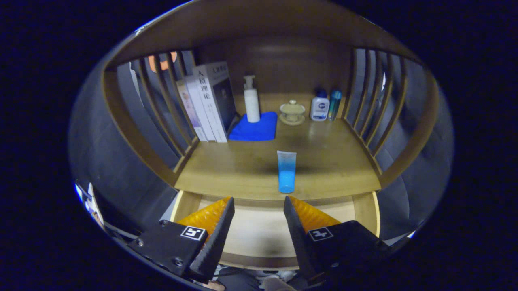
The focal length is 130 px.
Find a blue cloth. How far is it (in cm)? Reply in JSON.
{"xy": [257, 131], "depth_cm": 38.7}
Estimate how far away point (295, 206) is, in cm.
11.7
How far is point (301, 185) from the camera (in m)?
0.250
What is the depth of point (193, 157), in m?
0.336
